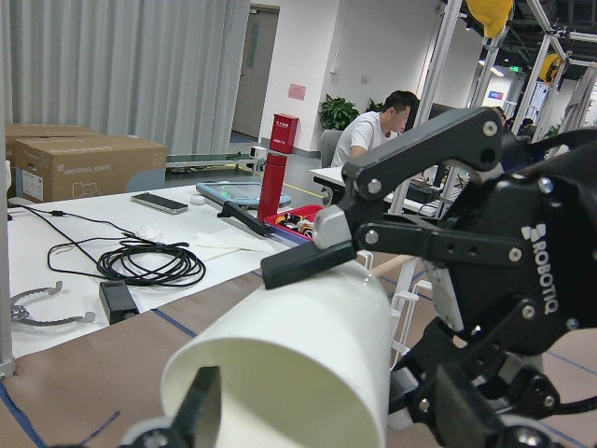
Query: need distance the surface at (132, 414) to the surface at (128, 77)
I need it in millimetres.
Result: Close to 3783 millimetres.
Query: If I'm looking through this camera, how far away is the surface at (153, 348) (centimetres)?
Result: About 60.2 centimetres from the camera.
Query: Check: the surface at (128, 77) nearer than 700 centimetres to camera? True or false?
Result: true
